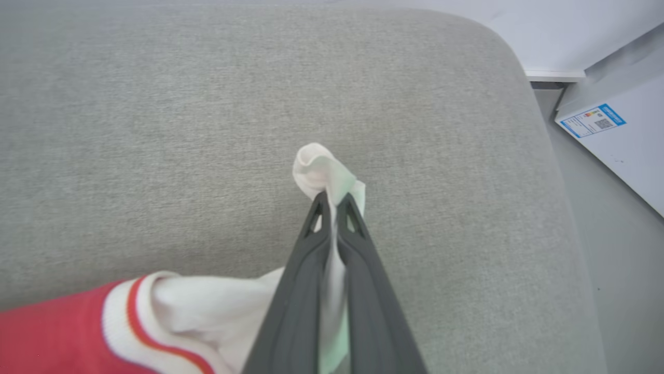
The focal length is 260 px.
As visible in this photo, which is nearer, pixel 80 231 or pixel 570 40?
pixel 80 231

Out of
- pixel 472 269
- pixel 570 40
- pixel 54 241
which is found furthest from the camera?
pixel 570 40

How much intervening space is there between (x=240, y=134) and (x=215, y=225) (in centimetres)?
6.4

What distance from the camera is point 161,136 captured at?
0.165m

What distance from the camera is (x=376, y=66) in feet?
0.699

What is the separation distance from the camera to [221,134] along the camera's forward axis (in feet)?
0.565

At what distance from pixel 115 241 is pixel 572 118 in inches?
41.33

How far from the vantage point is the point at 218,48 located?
7.59 inches

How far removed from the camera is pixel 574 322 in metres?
0.189

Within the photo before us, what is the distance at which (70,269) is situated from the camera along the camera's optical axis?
13.7 cm

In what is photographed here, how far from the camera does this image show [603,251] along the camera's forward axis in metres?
0.665

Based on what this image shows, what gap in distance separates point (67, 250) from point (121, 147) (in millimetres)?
67

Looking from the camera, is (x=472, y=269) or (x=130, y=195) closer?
(x=130, y=195)

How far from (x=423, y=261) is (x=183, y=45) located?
238mm

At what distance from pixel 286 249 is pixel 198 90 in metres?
0.129

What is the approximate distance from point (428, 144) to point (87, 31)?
0.277 m

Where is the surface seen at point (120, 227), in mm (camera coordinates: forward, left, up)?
(147, 125, -26)

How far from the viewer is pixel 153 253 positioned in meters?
0.147

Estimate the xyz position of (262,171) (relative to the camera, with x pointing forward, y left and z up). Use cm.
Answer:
(17.1, 4.6, 0.9)

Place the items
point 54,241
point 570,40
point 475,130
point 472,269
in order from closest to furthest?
point 54,241, point 472,269, point 475,130, point 570,40

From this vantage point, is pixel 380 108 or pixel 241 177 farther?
pixel 380 108

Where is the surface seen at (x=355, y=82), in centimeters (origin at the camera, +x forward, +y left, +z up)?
(20.4, -2.0, 8.2)

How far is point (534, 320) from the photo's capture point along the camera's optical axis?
18.3cm
